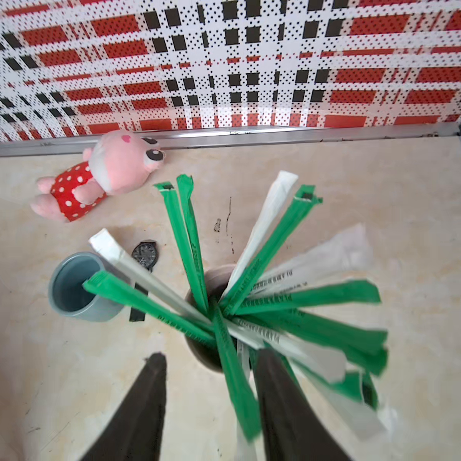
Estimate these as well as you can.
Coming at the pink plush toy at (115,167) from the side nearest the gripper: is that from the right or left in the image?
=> Right
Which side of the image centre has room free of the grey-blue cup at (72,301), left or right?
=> Right
